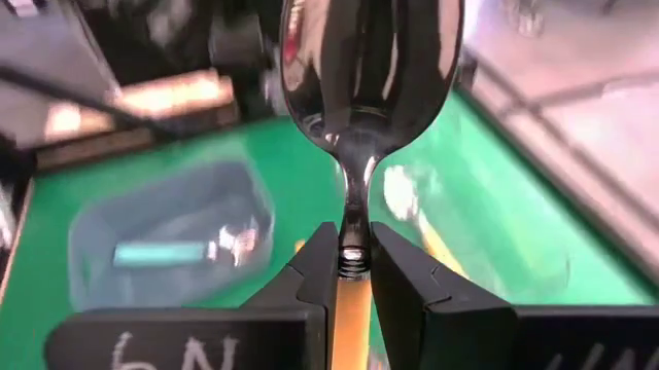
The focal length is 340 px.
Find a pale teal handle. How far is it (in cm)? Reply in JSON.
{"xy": [136, 253], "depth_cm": 40.8}
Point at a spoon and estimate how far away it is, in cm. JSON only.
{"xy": [369, 54], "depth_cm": 8.6}
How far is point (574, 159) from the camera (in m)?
1.625
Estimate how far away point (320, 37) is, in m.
0.088
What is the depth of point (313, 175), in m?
0.500
